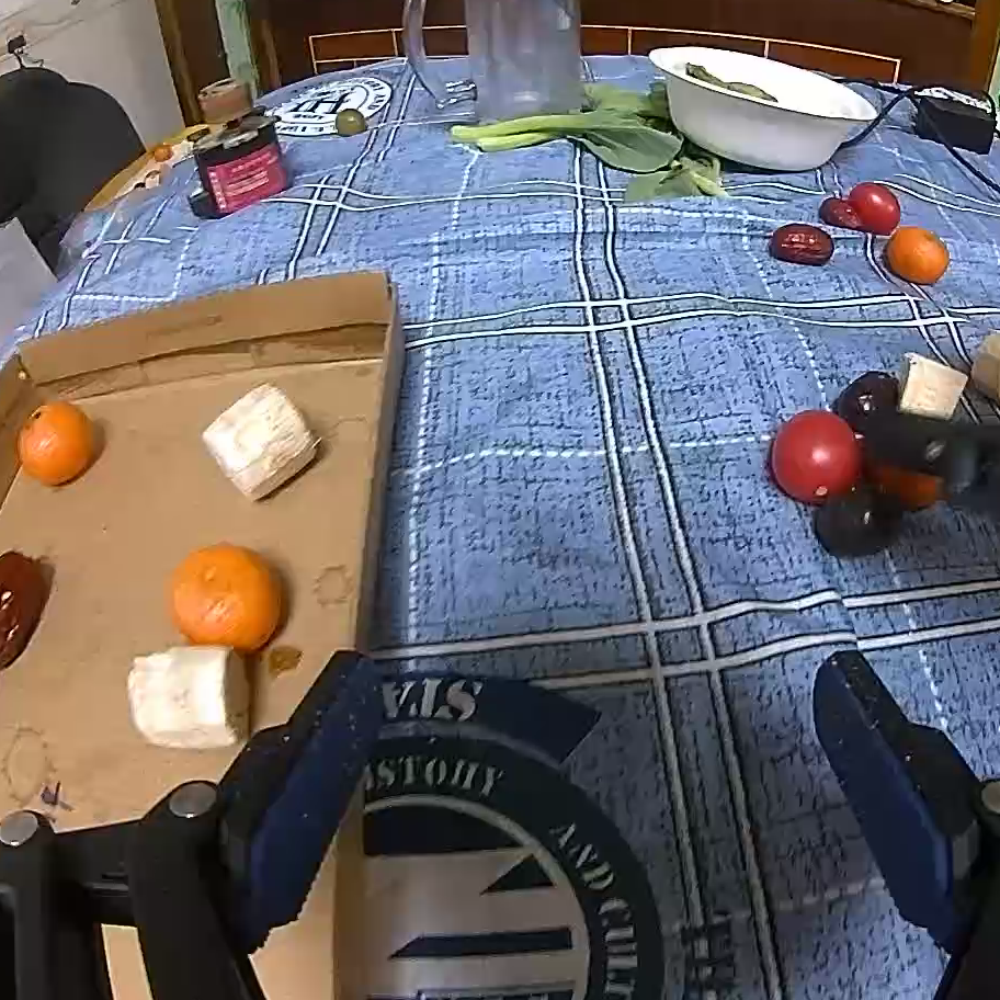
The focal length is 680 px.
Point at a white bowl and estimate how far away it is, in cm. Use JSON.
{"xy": [751, 132], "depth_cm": 35.4}
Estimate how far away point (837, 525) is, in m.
0.200
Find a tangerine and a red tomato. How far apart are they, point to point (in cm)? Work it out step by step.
Tangerine: at (227, 598), depth ≈ 16.3 cm
Red tomato: at (818, 458), depth ≈ 20.7 cm
Gap across the image ≈ 17.6 cm
Depth gap = 20.7 - 16.3 = 4.4 cm
Straight-line distance = √(gap across the image² + depth gap²) = √(17.6² + 4.4²) = 18.1 cm
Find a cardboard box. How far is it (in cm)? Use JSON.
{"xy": [93, 751], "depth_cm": 15.0}
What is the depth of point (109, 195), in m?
0.824
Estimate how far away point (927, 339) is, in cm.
28.3
